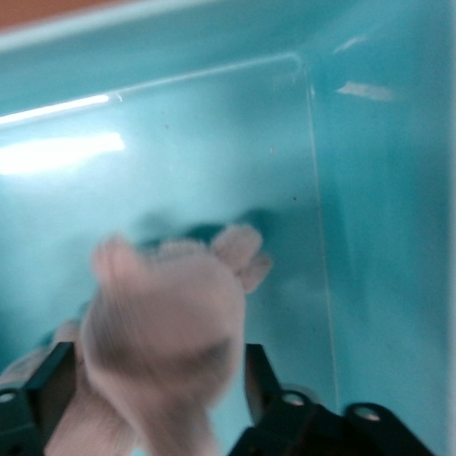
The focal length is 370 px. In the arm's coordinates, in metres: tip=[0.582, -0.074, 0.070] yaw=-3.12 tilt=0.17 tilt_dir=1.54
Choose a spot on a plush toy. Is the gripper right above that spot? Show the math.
Plush toy: pixel (157, 339)
Spot straight below the gripper: (159, 371)
Offset right in the picture ≈ -0.001 m
Offset up in the picture ≈ 0.021 m
Picture right, in the arm's axes = (cos(yaw), sin(yaw)) = (cos(-3.12), sin(-3.12)) = (-1.000, -0.022)
Picture up, in the arm's axes = (-sin(yaw), cos(yaw)) = (0.022, -1.000)
Move = offset right * picture right + offset up * picture up = -0.001 * (-1.000, -0.022) + 0.021 * (0.022, -1.000) = (0.001, -0.021) m
Target = tip + move = (0.582, -0.074) + (0.001, -0.021) = (0.583, -0.095) m
Length of the move = sqrt(0.001^2 + (-0.021)^2) = 0.021 m
Lined up (within 0.02 m)? 0.021 >= 0.02, so no
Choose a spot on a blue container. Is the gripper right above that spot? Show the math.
Blue container: pixel (309, 121)
Spot straight below the gripper: (159, 371)
Offset right in the picture ≈ 0.080 m
Offset up in the picture ≈ 0.108 m
Picture right, in the arm's axes = (cos(yaw), sin(yaw)) = (cos(-3.12), sin(-3.12)) = (-1.000, -0.022)
Picture up, in the arm's axes = (-sin(yaw), cos(yaw)) = (0.022, -1.000)
Move = offset right * picture right + offset up * picture up = 0.080 * (-1.000, -0.022) + 0.108 * (0.022, -1.000) = (-0.078, -0.110) m
Target = tip + move = (0.582, -0.074) + (-0.078, -0.110) = (0.504, -0.184) m
Length of the move = sqrt((-0.078)^2 + (-0.110)^2) = 0.135 m
Lined up (within 0.02 m)? 0.135 >= 0.02, so no
